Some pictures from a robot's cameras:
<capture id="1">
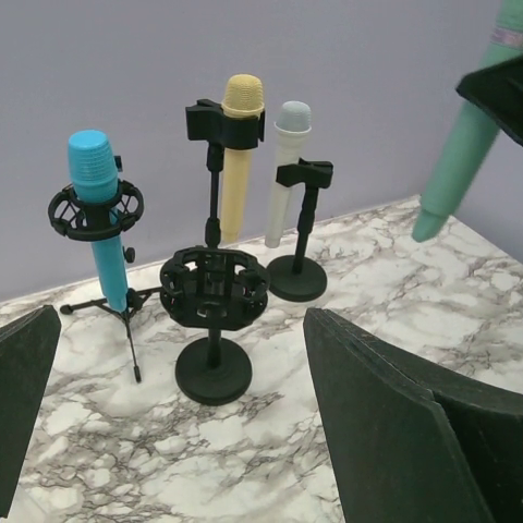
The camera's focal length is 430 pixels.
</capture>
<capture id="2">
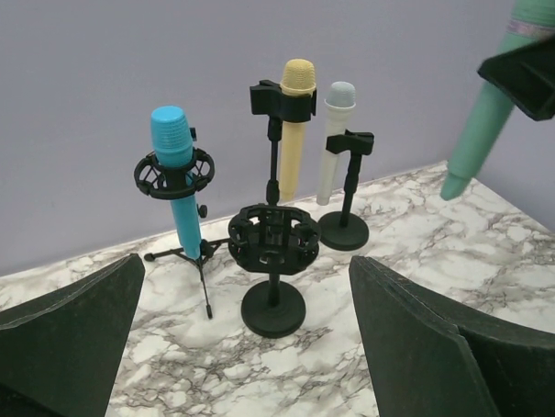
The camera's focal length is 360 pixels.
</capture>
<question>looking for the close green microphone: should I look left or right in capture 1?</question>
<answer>Right.</answer>
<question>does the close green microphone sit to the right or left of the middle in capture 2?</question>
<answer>Right.</answer>
